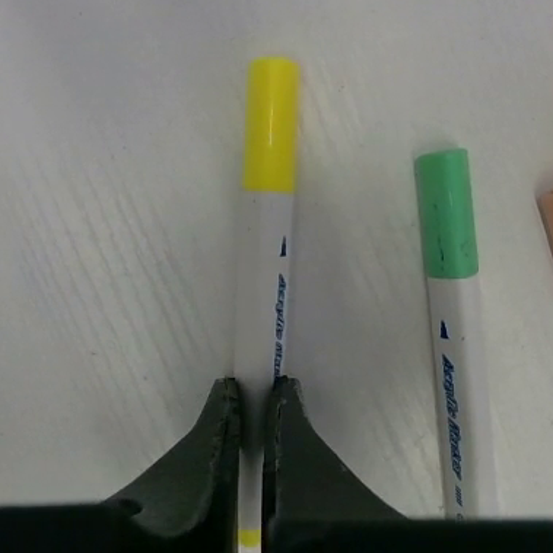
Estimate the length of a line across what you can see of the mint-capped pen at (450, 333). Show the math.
Actual span ≈ 1.2 cm
Opposite edges: (431, 335), (480, 330)
Span in pixels = √((480 - 431)² + (335 - 330)²) = 49 px
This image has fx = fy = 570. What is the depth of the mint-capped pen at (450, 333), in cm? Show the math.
Depth = focal length · actual span / span in pixels = 570 · 1.2 / 49 = 14.0 cm
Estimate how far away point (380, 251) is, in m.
0.146
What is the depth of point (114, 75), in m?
0.141
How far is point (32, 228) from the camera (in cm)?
14.7
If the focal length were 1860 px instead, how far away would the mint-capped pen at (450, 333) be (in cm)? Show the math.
Depth = focal length · actual span / span in pixels = 1860 · 1.2 / 49 = 45.6 cm
